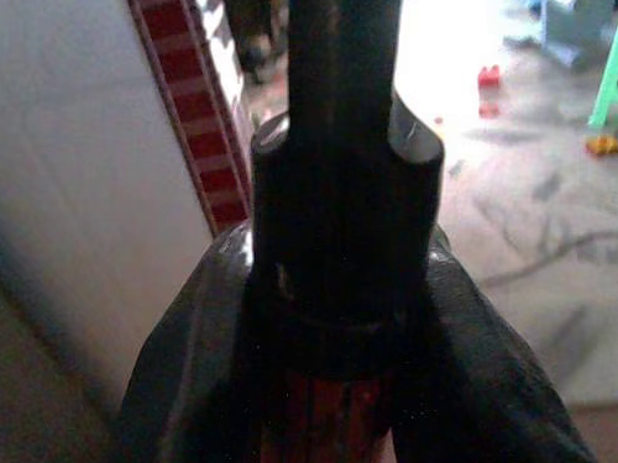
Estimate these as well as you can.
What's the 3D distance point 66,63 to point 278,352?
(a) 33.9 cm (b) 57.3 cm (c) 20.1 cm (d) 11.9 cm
(b) 57.3 cm
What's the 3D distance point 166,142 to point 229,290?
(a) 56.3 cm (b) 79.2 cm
(a) 56.3 cm
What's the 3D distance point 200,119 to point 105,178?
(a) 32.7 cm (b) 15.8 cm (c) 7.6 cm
(b) 15.8 cm
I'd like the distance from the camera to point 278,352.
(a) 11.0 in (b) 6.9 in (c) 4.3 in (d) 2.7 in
(d) 2.7 in
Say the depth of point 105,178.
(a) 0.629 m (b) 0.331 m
(a) 0.629 m
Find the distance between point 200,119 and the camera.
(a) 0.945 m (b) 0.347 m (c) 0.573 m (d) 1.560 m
(c) 0.573 m
